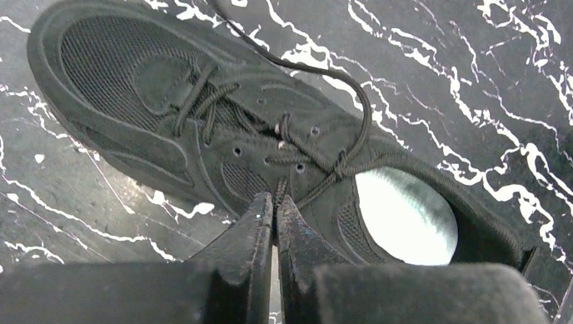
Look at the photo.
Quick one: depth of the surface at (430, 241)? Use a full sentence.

In this image, the depth of the surface at (430, 241) is roughly 21.7 centimeters.

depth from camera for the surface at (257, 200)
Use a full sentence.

From where the picture was taken, the surface at (257, 200) is about 13.8 centimeters away.

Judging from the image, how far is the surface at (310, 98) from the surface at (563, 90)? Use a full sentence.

The vector from the surface at (310, 98) to the surface at (563, 90) has a length of 29.7 centimeters.

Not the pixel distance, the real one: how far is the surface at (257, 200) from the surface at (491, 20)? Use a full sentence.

The distance of the surface at (257, 200) from the surface at (491, 20) is about 30.0 centimeters.

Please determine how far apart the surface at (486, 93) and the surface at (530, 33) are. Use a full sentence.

The distance from the surface at (486, 93) to the surface at (530, 33) is 8.0 centimeters.

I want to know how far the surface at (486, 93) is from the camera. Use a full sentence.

The surface at (486, 93) has a depth from the camera of 31.4 centimeters.

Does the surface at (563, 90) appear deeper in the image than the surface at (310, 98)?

yes

